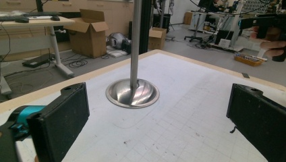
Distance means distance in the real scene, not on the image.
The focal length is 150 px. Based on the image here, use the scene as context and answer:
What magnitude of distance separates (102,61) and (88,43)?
0.331 m

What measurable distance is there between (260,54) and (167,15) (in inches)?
96.62

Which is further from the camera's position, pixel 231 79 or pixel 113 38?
pixel 113 38

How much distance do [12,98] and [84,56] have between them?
3.919 feet

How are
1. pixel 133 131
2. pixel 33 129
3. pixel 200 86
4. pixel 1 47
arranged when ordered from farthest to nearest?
pixel 1 47, pixel 200 86, pixel 133 131, pixel 33 129

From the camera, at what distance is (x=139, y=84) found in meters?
0.435

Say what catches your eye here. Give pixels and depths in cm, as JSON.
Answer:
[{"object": "stand", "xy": [132, 92], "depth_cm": 39.9}]

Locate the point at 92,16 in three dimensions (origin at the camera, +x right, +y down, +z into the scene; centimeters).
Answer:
(-81.4, -102.8, 232.6)

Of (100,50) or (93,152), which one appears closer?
(93,152)

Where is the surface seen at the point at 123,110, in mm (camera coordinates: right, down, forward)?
(-45, 69, 343)

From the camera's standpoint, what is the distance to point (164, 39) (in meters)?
3.031

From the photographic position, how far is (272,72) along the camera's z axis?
233.4cm

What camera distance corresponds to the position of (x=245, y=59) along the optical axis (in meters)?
2.616

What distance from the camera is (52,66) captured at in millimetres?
1937

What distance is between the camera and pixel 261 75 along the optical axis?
7.146 feet

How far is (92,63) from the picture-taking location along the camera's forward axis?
2126mm

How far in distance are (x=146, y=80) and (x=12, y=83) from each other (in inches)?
67.86

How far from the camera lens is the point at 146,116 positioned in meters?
0.332
